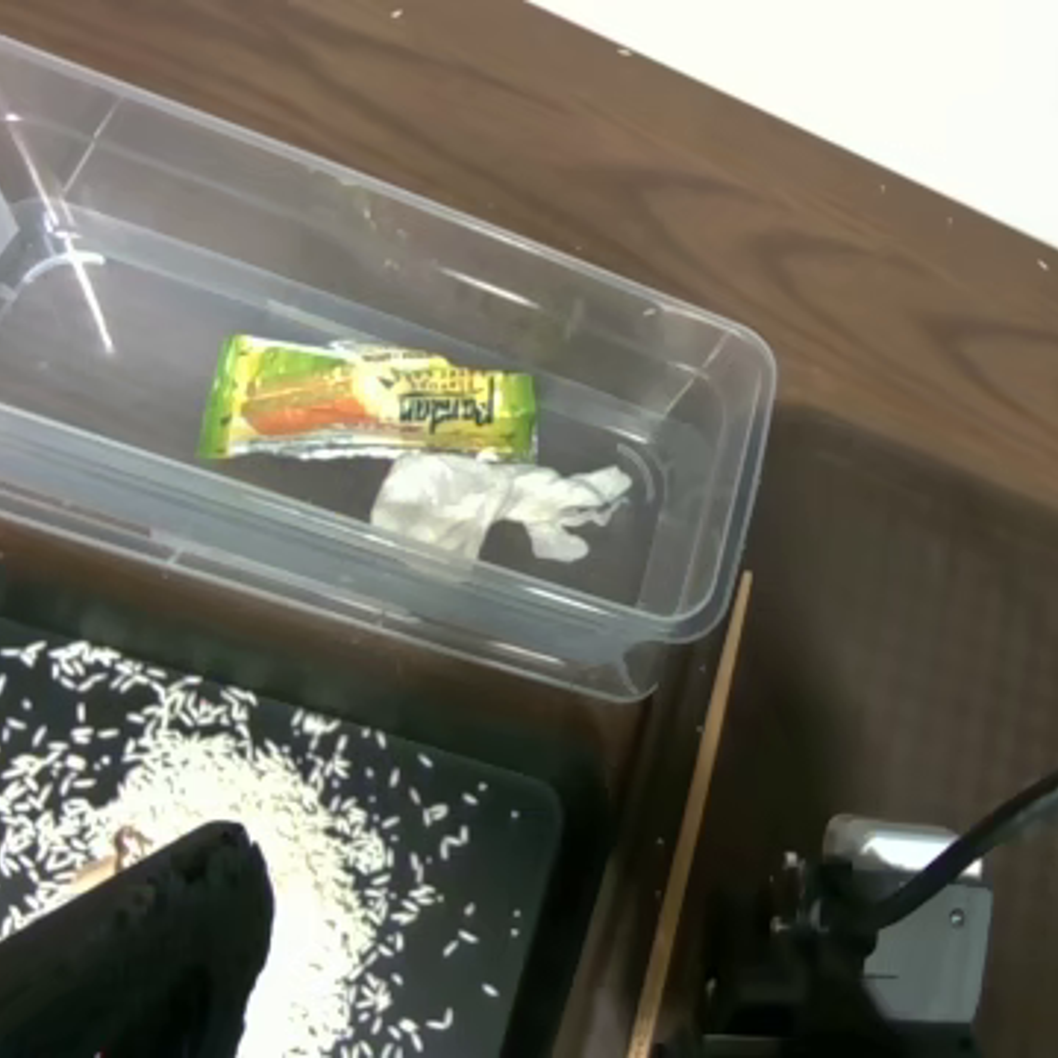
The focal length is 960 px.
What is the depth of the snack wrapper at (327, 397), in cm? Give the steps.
True size ≈ 13.2 cm
Endpoints: (210, 396), (533, 399)
Apparent size = √((533 - 210)² + (399 - 396)²) = 323 px
Depth = focal length × true size / apparent size = 960 × 13.2 / 323 = 39.2 cm
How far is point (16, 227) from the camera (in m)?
0.390
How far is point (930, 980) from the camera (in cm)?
26.3
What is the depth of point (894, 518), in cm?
48.8
